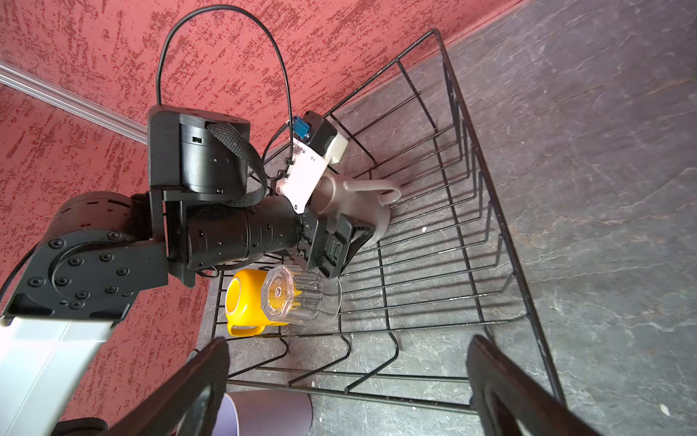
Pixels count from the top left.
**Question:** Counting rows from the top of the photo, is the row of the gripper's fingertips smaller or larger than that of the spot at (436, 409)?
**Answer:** smaller

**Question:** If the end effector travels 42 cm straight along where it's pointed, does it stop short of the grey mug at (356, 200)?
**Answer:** no

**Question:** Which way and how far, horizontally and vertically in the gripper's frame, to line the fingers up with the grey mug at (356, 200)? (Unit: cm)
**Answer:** 1.2 cm to the right, then 3.2 cm down

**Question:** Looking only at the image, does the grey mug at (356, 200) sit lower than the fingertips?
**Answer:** no

